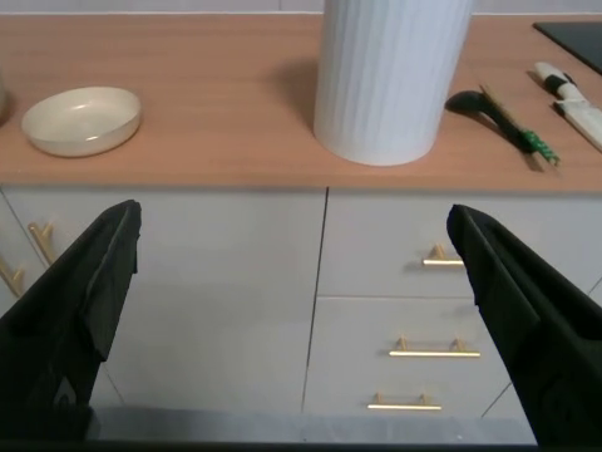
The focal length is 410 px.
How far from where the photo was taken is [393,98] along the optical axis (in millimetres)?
351

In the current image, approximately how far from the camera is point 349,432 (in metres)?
0.858

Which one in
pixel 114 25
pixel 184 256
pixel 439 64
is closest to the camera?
pixel 439 64

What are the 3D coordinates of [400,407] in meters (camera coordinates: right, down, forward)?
(0.175, 0.323, 0.751)

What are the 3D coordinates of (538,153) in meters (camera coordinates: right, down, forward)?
(0.236, -0.072, 0.432)

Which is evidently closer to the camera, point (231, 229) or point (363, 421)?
point (231, 229)

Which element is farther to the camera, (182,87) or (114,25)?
(114,25)

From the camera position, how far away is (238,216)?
1.424 ft

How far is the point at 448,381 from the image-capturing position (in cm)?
70.2

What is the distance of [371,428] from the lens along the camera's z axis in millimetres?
863

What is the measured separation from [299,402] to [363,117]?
582 millimetres

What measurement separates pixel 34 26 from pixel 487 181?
0.751 meters

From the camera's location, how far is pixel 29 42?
611 mm

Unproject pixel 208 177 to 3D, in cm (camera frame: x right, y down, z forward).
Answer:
(-8.5, -4.4, 37.1)

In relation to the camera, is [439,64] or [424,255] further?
[424,255]

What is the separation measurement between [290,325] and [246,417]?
0.385 m

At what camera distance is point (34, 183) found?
0.374 metres

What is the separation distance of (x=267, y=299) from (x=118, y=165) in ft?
0.853

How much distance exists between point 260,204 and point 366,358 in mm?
348

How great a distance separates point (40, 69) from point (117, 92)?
17.7 centimetres

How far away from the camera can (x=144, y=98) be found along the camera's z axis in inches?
18.39

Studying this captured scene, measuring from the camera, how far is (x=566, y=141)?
45.6cm

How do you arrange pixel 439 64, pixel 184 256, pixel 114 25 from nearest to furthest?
pixel 439 64, pixel 184 256, pixel 114 25
